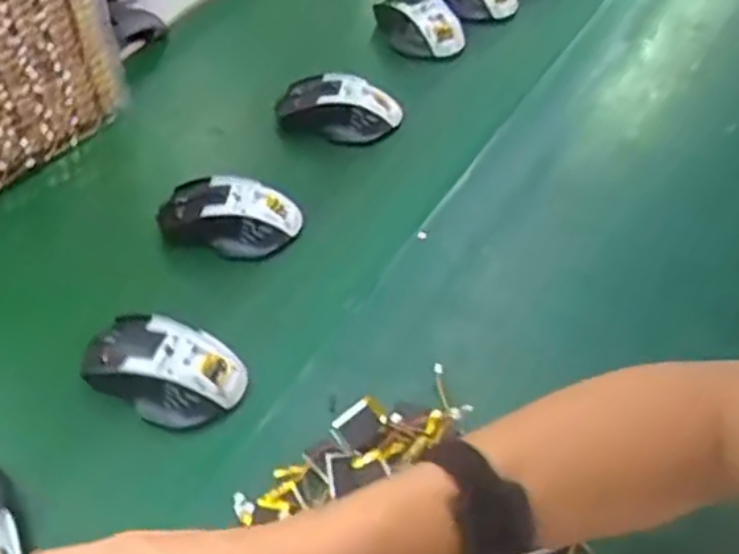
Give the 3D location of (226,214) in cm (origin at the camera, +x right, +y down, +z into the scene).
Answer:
(-11.6, -5.0, 65.2)

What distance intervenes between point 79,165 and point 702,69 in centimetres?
63.5

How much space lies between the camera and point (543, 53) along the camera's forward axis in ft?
3.097

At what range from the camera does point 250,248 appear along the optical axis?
2.176 ft

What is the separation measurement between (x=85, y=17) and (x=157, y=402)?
393 millimetres

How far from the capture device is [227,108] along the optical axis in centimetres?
80.9

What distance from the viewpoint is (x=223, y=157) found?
2.585 feet

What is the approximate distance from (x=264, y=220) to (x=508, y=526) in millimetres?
364

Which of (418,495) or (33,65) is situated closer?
(418,495)

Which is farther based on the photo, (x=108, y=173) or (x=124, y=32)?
(x=124, y=32)

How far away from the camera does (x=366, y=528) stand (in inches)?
13.54

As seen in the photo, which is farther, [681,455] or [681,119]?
[681,119]

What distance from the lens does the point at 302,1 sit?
1.092 meters

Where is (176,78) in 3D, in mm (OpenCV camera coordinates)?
(-198, -203, 827)

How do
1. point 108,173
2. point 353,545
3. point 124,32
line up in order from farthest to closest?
point 124,32
point 108,173
point 353,545

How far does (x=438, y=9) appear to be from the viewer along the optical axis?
90.1 cm

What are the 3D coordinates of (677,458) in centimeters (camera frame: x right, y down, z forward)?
(13.2, 7.9, 36.7)

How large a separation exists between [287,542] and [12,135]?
52.3 centimetres

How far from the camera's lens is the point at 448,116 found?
2.741 feet

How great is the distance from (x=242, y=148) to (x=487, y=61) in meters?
0.289

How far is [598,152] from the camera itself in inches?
31.69

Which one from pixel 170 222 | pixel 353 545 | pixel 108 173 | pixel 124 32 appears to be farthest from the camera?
pixel 124 32

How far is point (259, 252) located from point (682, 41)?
1.782 feet
